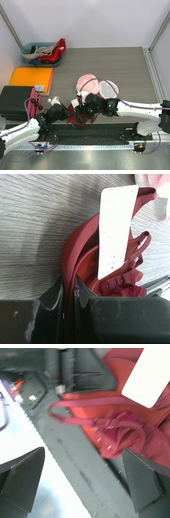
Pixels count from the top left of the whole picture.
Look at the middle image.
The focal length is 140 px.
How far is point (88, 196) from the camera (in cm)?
15.1
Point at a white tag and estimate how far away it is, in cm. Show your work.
Location: (117, 231)
Edges: (102, 278), (120, 186)
Apparent span = sqrt((120 - 102)**2 + (278 - 186)**2) = 94 px
Real span ~ 9.0 cm
Depth = focal length * real span / apparent span = 140 * 9.0 / 94 = 13.4 cm
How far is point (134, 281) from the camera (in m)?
0.196
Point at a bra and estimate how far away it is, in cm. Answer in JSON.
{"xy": [79, 244], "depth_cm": 11.1}
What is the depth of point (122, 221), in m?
0.133
